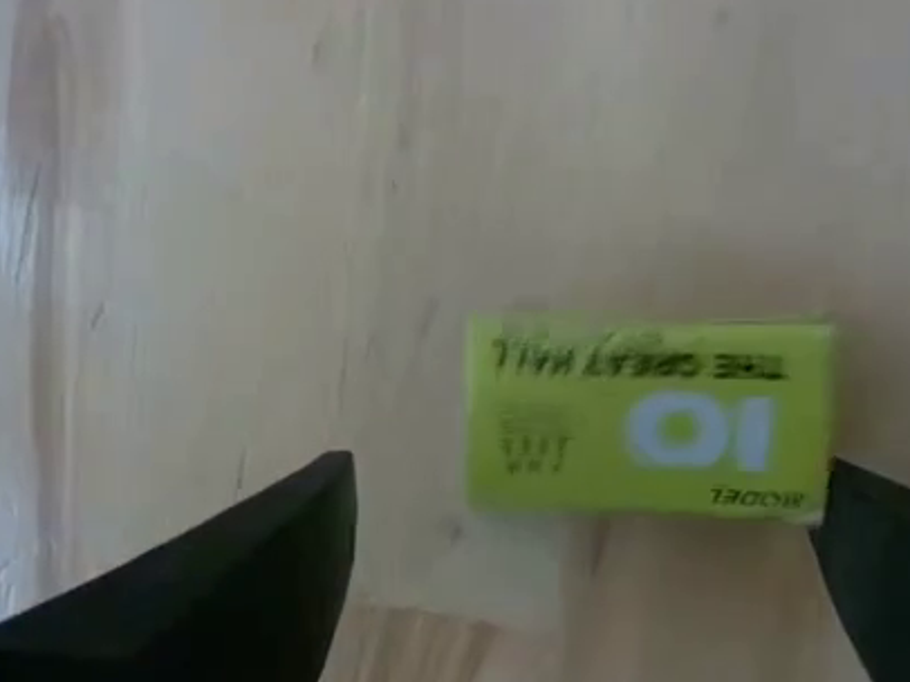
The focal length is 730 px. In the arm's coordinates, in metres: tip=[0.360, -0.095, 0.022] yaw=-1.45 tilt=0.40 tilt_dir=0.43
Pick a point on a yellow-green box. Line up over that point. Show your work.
Yellow-green box: at (648, 420)
Where the gripper would land: (586, 487)
Gap right in the image ≈ 0.009 m
Gap up in the image ≈ 0.010 m
Image right, in the arm's axes = (cos(yaw), sin(yaw)) = (cos(-1.45), sin(-1.45)) = (0.121, -0.993)
Image up, in the arm's axes = (-sin(yaw), cos(yaw)) = (0.993, 0.121)
Move = gap right × image right + gap up × image up = 0.009 × (0.121, -0.993) + 0.010 × (0.993, 0.121) = (0.011, -0.008) m
New position = tip + move = (0.360, -0.095) + (0.011, -0.008) = (0.371, -0.103) m
Distance to move = √(0.011² + (-0.008)²) = 0.014 m
Lined up before the move (within 0.02 m)? 0.014 < 0.02, so yes
